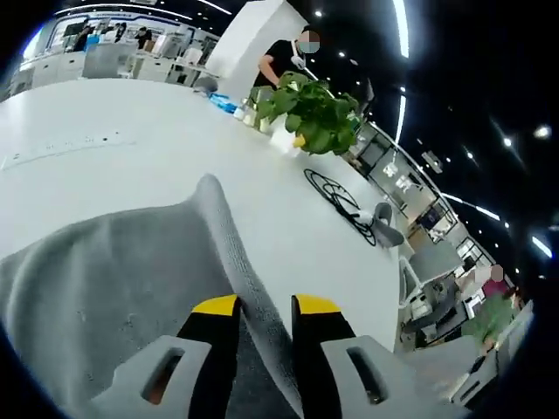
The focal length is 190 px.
From where this photo was taken, how far away is the white table at (130, 148)?
1) 0.143 m
2) 0.221 m
2
From where this photo was taken, how far away is the single grey towel at (122, 279)?
1) 0.108 m
2) 0.056 m
1
From where this photo was taken, how far away is pixel (211, 292)?
1) 0.081 m
2) 0.043 m
3) 0.151 m
3
From where this photo was taken, how far away is pixel (296, 100)?
1) 0.463 m
2) 0.965 m
1
From where this photo was taken, how far away is pixel (244, 167)?
1) 0.080 m
2) 0.173 m
3) 0.375 m
4) 0.037 m
3
From where this photo was taken, how far away is pixel (242, 356)?
1) 0.227 m
2) 0.117 m
2
What is the Euclidean distance between the single grey towel at (122, 279) and the white table at (130, 148)?
1) 0.221 m
2) 0.126 m
1
